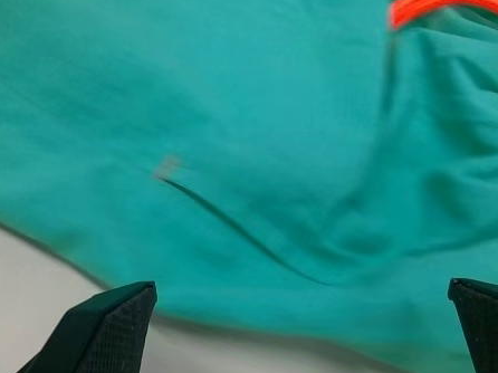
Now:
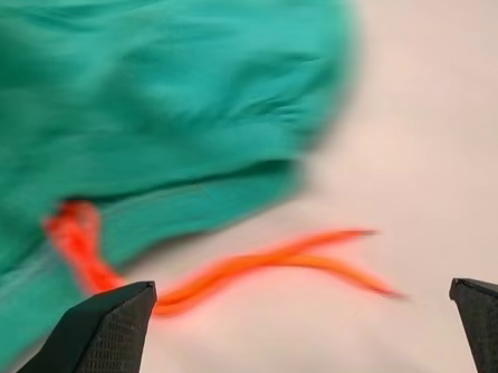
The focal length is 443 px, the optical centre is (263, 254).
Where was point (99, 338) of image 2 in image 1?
on the gripper
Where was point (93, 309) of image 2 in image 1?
on the gripper
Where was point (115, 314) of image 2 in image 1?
on the gripper
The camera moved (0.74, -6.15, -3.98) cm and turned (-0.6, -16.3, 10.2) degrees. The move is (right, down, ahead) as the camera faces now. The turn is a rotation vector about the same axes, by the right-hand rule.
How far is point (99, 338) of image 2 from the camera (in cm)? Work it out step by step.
Same point in image 1: it moves with the camera, so can't triangulate
Depth by eye: about 7.1 cm
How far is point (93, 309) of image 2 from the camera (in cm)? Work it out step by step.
Same point in image 1: it moves with the camera, so can't triangulate
Depth by eye: about 7.7 cm
